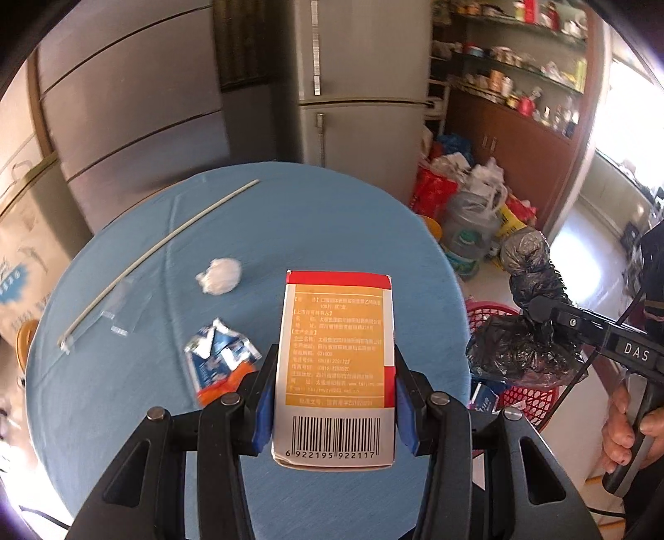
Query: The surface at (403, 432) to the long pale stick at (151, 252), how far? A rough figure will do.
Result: Around 0.50 m
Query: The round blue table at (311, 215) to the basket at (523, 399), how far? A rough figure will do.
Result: Around 0.51 m
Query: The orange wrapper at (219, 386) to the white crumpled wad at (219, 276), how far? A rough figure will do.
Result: Around 0.14 m
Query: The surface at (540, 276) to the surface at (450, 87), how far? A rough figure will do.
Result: Around 1.61 m
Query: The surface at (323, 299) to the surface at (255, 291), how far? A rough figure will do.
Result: Around 0.25 m
